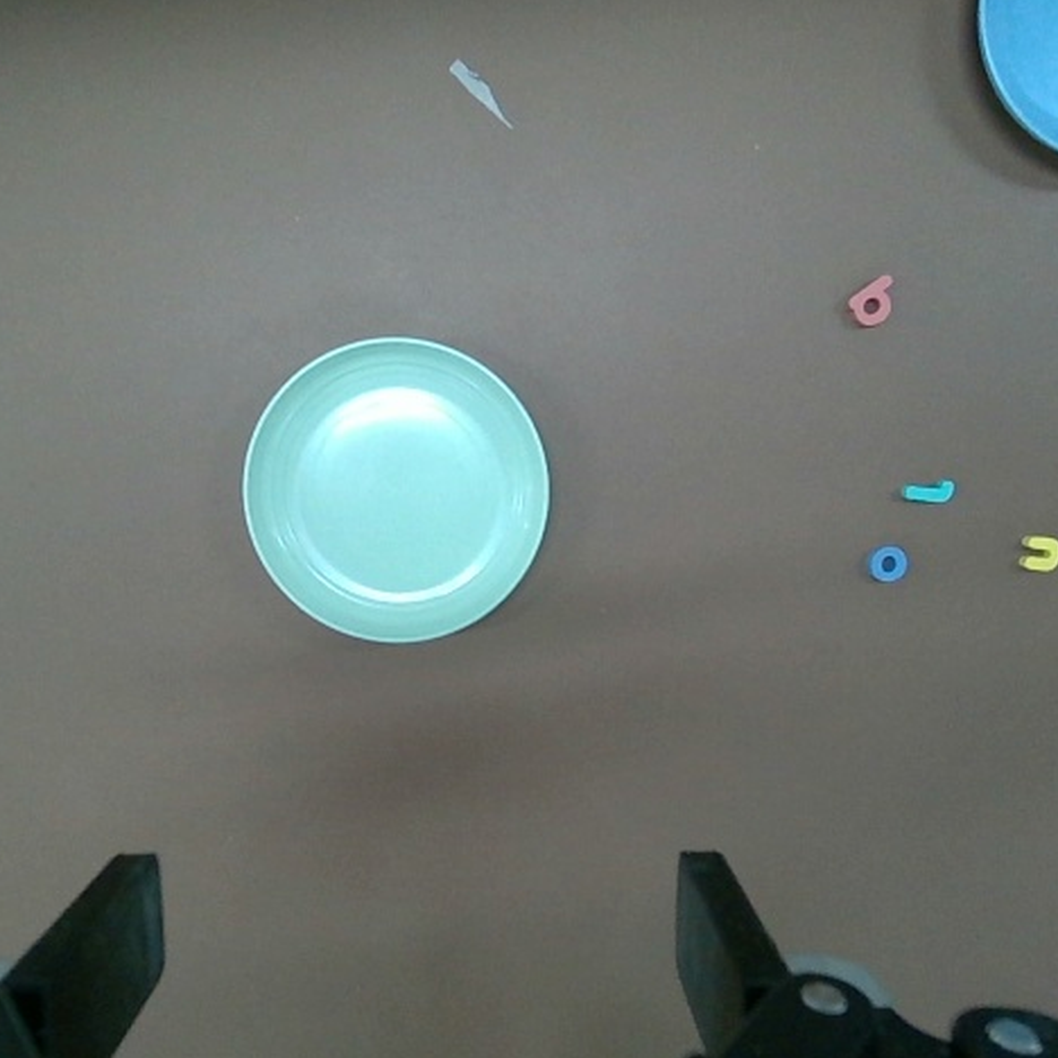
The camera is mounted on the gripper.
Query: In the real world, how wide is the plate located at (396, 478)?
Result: approximately 19.6 centimeters
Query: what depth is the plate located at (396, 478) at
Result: approximately 58.6 centimeters
